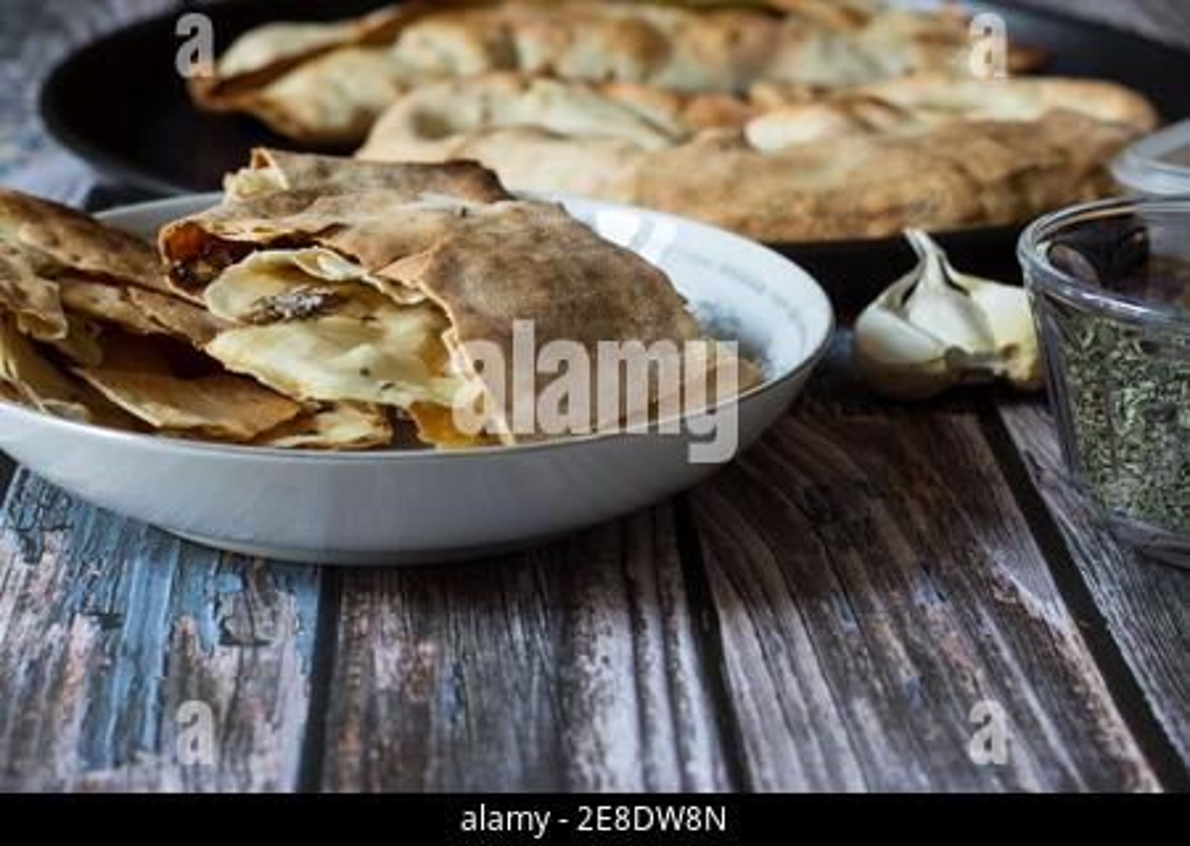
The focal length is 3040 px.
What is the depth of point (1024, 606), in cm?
73.2
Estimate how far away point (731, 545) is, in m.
0.758
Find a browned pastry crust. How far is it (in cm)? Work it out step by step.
Position in the image: (789, 149)
Edge pixels: (368, 149), (1138, 133)
Apparent size = sqrt((1138 - 368)^2 + (149 - 133)^2) = 770 px
Actual size: about 24.0 cm
Depth = focal length * actual size / apparent size = 3040 * 24.0 / 770 = 94.8 cm
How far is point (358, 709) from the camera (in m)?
0.683
